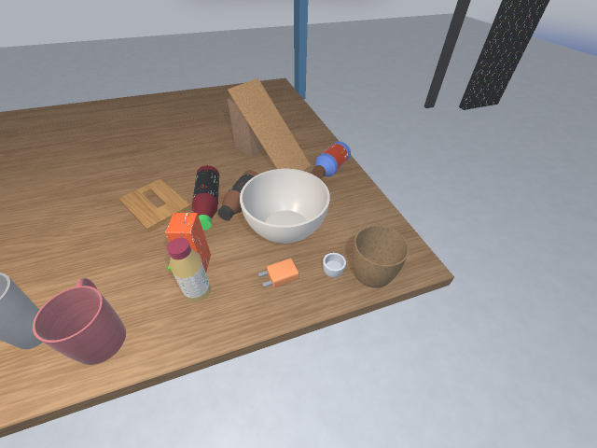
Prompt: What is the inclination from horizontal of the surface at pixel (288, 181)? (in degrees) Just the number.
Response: 77

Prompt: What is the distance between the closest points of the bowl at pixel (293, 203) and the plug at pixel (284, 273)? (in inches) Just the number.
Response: 1.2

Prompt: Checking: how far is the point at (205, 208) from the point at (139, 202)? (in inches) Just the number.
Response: 6.6

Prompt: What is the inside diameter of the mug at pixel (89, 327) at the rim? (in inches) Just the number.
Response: 2.9

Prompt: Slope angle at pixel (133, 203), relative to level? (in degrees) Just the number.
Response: 0

